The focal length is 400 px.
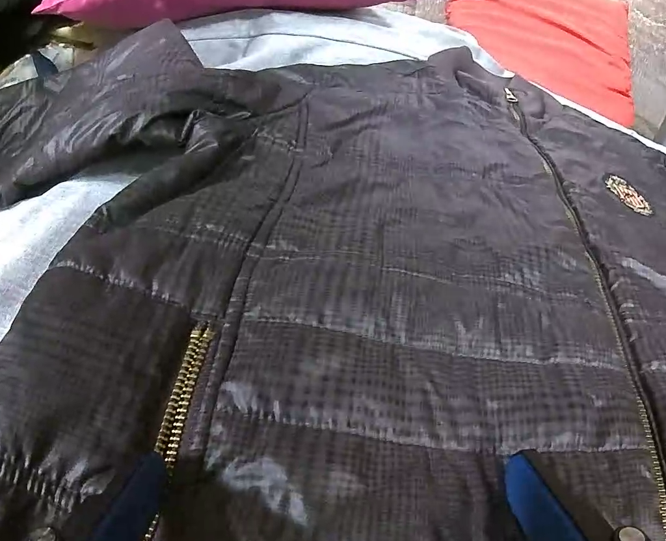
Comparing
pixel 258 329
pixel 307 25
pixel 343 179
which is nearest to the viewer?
pixel 258 329

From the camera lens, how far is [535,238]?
0.17 meters

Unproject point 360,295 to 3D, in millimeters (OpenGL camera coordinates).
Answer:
(9, -8, -135)

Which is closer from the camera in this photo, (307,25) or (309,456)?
(309,456)

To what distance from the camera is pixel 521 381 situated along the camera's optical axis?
114mm

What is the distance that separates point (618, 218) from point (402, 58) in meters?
0.30

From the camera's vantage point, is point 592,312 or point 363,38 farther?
point 363,38

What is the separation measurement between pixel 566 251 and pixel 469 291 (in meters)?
0.07

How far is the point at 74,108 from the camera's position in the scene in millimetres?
229

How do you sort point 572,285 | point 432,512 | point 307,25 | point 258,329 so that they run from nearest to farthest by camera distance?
point 432,512 → point 258,329 → point 572,285 → point 307,25

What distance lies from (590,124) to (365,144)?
0.974ft

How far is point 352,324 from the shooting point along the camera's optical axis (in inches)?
4.95

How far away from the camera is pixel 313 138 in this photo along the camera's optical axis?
8.86 inches

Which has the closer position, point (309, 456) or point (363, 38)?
point (309, 456)

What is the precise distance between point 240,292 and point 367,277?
4.4cm

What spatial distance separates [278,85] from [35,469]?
27.6cm

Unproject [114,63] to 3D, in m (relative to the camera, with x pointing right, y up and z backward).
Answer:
(-0.167, 0.171, -0.250)

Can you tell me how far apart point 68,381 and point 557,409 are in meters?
0.15

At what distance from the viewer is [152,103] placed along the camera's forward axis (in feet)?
0.64

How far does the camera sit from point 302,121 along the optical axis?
24.2 cm

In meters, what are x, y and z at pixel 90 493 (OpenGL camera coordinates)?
(-0.064, -0.055, -0.078)

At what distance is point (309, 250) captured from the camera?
151 mm

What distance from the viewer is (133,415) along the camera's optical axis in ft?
0.32
